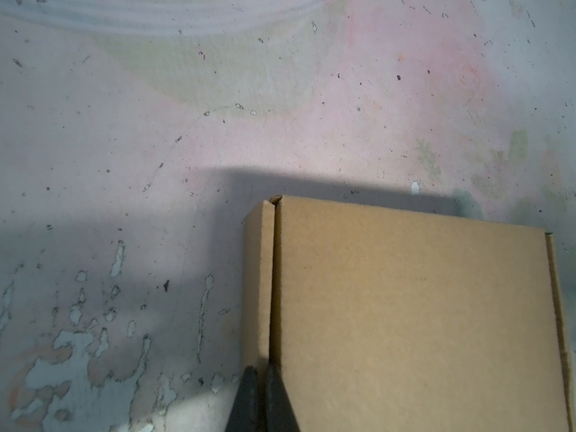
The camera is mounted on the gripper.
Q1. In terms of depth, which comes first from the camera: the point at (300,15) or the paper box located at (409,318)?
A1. Of the point at (300,15) and the paper box located at (409,318), the one in front from the camera's view is the paper box located at (409,318).

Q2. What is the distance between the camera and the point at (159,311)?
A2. Seen from the camera, the point at (159,311) lies at a depth of 0.113 m.

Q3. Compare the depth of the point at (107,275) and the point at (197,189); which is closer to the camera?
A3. In the comparison between the point at (107,275) and the point at (197,189), the closer to the camera is the point at (107,275).

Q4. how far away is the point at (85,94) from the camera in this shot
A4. The distance between the lens and the point at (85,94) is 0.116 m.

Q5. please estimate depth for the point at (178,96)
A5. From the lens, the point at (178,96) is about 0.137 m away.

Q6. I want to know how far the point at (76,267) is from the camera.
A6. The distance from the camera to the point at (76,267) is 0.101 m.

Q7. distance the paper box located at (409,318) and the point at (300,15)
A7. The paper box located at (409,318) and the point at (300,15) are 0.199 m apart.

